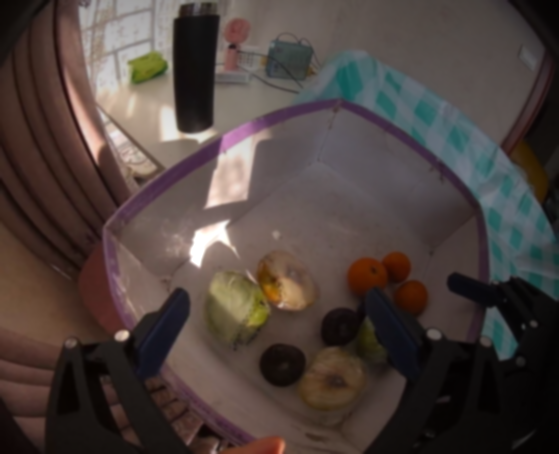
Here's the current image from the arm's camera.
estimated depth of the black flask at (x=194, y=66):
22cm
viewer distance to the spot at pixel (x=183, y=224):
18cm
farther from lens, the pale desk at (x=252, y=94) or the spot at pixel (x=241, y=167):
the pale desk at (x=252, y=94)
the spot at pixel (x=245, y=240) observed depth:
24cm
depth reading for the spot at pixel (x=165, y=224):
16cm
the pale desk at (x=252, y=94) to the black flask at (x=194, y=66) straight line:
24cm
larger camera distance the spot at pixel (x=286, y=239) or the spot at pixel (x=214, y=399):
the spot at pixel (x=286, y=239)
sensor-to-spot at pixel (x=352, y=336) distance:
18cm
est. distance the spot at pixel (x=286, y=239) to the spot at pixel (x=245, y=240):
5cm
